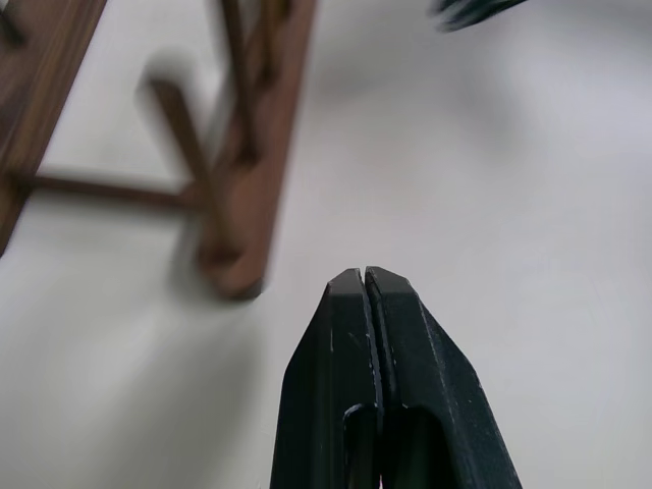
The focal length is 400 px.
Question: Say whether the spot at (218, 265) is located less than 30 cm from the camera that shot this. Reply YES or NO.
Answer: YES

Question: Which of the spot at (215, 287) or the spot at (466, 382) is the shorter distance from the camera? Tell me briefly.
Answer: It looks like the spot at (466, 382) is nearer.

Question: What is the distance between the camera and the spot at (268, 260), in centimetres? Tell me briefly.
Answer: Close to 14.2 cm.

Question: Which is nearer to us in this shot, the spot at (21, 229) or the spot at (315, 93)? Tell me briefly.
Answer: The spot at (21, 229) is closer.

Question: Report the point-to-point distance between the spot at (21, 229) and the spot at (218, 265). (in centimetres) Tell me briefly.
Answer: Approximately 7.5 cm.

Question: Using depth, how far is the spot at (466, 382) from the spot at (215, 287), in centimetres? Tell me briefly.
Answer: Straight line: 9.1 cm.

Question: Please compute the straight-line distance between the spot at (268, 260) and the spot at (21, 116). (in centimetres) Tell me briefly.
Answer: About 10.6 cm, straight-line.

